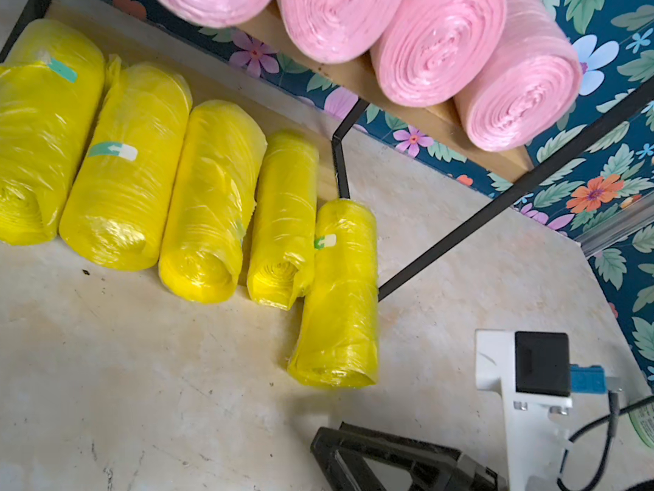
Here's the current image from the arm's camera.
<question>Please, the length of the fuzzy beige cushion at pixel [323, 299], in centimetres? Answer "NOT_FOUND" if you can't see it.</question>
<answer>NOT_FOUND</answer>
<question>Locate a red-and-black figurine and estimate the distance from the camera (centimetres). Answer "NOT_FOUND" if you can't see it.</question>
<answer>NOT_FOUND</answer>
